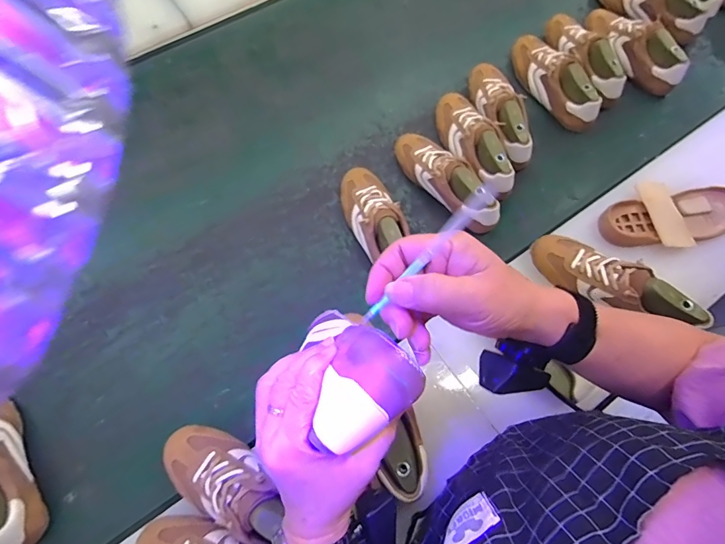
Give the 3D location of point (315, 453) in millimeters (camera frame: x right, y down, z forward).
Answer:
(-30, 122, 287)

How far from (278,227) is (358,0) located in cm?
68.6

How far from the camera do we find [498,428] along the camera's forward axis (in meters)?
0.579

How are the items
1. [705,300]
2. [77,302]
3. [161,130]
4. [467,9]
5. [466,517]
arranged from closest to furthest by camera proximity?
[466,517]
[705,300]
[77,302]
[161,130]
[467,9]

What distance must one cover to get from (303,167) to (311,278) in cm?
24.7

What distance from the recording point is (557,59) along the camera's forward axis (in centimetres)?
82.7

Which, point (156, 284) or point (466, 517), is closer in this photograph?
point (466, 517)

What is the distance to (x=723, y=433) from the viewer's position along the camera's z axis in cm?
24.1

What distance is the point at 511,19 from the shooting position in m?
1.050

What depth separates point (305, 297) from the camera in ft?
2.471

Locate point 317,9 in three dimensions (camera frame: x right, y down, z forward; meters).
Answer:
(-0.107, -0.654, 1.066)

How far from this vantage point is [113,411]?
694mm

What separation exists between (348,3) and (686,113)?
842 millimetres

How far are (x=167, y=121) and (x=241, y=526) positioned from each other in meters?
0.773

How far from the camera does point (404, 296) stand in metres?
0.267

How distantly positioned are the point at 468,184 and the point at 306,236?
0.309m

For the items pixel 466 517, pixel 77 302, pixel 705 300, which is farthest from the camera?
pixel 77 302

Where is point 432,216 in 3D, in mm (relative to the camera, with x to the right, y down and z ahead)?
(138, -107, 805)

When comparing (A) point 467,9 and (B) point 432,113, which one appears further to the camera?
(A) point 467,9

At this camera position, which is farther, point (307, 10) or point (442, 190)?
point (307, 10)

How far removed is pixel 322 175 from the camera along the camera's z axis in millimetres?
858

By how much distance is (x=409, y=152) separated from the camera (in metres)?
0.811

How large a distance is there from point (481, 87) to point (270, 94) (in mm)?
448
